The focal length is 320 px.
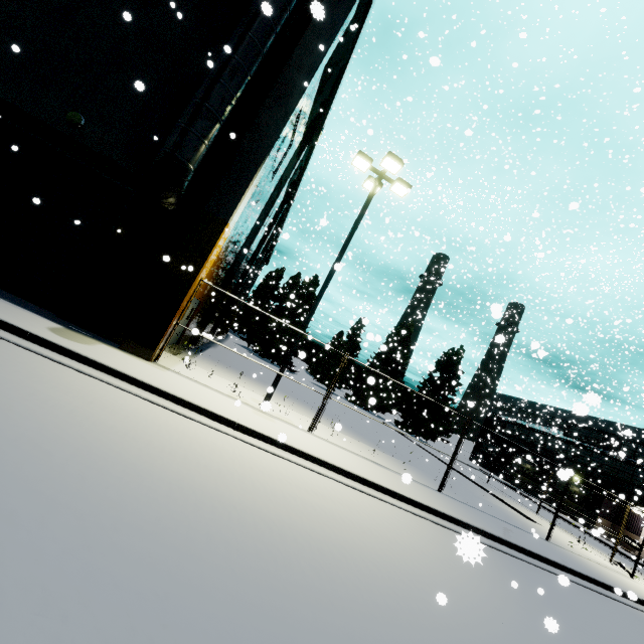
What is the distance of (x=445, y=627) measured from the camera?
446 cm

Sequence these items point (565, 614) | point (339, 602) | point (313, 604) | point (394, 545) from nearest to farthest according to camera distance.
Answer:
point (313, 604), point (339, 602), point (394, 545), point (565, 614)

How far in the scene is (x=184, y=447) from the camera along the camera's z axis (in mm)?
5914

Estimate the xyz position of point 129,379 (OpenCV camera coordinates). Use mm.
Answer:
(-4519, 1357, 7551)

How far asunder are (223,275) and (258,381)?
21.8 feet

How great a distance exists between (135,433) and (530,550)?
39.7ft

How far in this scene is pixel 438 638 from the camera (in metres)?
4.12

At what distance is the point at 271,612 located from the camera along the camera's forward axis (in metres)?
3.24

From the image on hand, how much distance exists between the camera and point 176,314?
32.6 feet

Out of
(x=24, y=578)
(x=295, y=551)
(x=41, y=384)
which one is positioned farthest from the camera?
(x=41, y=384)

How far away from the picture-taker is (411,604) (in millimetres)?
4574

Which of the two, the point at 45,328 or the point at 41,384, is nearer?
the point at 41,384

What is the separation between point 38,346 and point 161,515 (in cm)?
565

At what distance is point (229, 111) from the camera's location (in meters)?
9.35

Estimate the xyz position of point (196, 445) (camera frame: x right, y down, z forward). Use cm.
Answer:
(-244, 240, 626)

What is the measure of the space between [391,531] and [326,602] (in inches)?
141

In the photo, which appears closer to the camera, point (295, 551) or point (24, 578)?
point (24, 578)

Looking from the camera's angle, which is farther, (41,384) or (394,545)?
(394,545)

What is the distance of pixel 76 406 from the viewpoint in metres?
5.45

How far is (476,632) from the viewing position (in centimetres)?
471

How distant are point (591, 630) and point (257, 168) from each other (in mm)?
14620

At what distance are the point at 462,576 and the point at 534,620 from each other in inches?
54.1

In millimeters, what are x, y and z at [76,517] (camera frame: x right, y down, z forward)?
(-2428, 1940, 3191)
